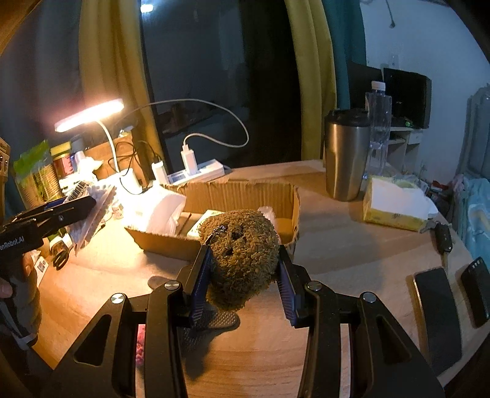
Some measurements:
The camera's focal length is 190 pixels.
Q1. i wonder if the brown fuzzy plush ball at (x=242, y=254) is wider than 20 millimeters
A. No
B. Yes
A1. B

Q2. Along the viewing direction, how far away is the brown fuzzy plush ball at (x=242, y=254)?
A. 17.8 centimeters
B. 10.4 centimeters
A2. B

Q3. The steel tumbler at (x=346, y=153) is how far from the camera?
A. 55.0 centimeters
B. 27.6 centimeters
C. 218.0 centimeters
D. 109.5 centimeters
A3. B

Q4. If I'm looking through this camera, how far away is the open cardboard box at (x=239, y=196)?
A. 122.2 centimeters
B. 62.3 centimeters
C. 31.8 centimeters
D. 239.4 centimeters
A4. C

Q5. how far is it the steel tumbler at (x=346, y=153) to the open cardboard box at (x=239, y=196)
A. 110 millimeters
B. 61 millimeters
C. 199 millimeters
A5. C

